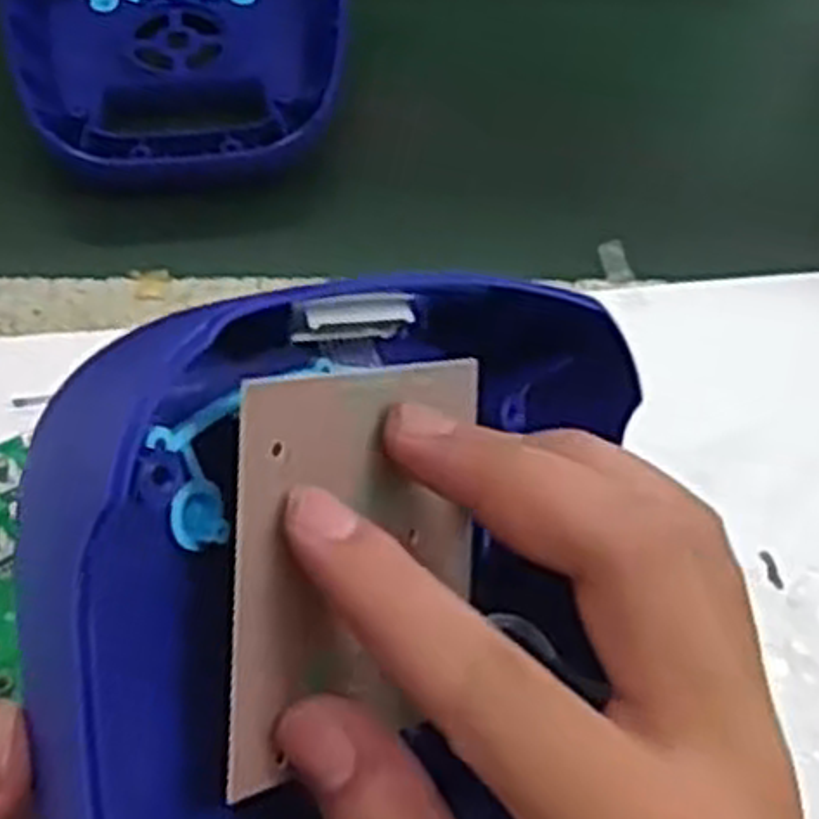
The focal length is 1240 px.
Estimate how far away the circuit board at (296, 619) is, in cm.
26.0
